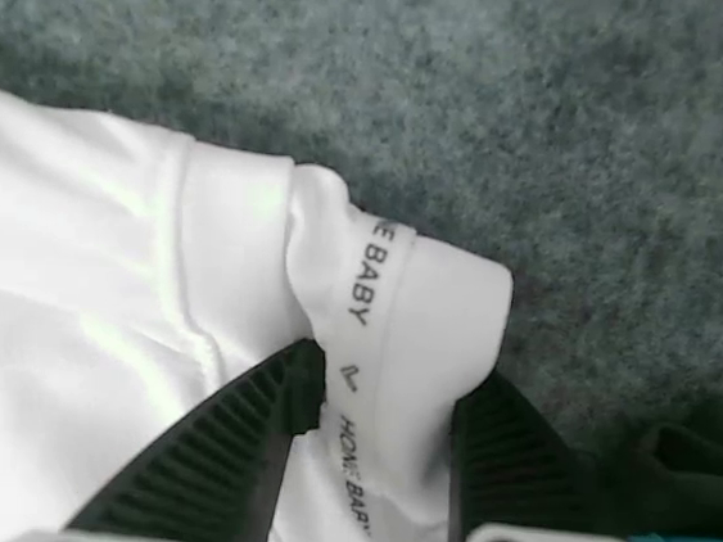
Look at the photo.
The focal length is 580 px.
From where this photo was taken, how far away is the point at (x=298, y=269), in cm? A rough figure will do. About 12 cm from the camera.
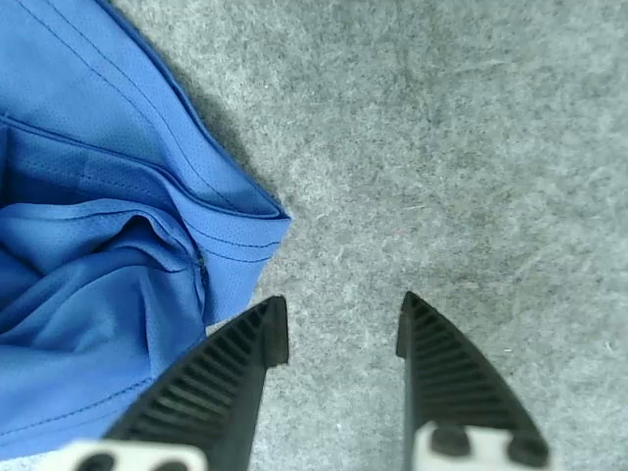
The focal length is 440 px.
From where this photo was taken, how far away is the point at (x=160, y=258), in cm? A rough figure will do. About 16 cm from the camera.
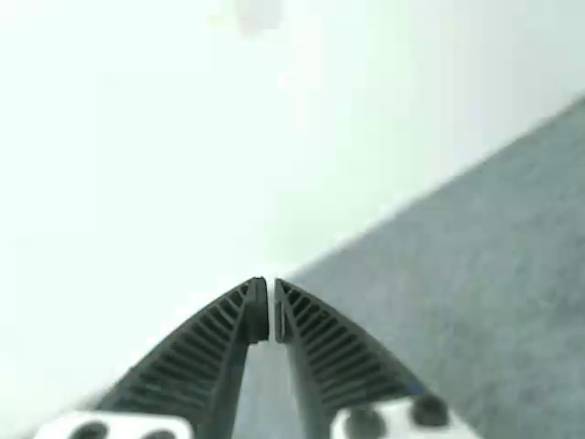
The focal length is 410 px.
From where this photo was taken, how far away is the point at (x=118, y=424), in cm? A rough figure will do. About 7 cm from the camera.
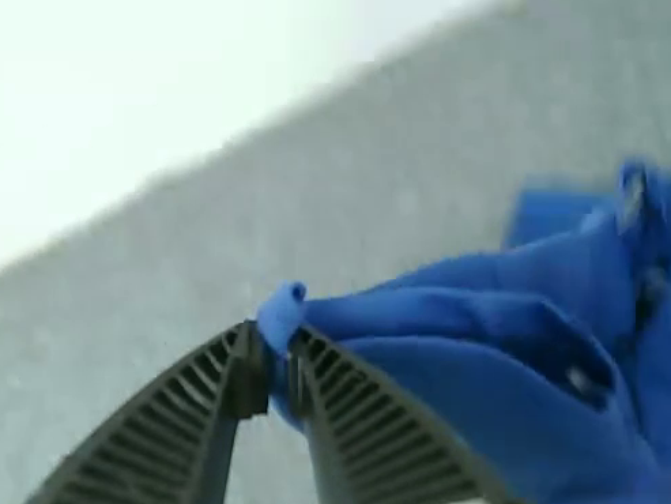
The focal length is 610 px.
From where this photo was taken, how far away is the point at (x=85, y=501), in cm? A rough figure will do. About 8 cm from the camera.
